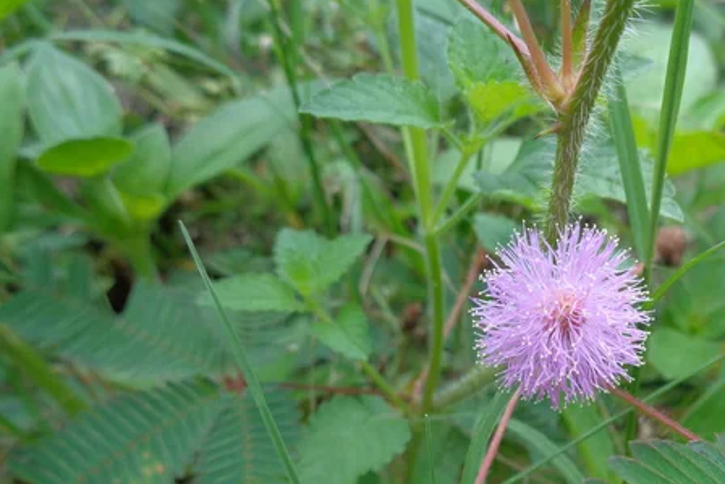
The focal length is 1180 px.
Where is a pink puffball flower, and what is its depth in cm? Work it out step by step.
Position in the image: (562, 314)
Opposite edges: (536, 399), (589, 227)
Span in pixels = √((589 − 536)² + (399 − 227)²) = 180 px
Real span ≈ 2.3 cm
Distance = focal length × real span / span in pixels = 1180 × 2.3 / 180 = 15.1 cm
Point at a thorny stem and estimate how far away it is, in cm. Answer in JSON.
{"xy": [487, 460], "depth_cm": 16.1}
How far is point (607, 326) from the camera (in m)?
0.149
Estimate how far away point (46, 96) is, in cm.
21.0
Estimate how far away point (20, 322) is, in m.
0.196
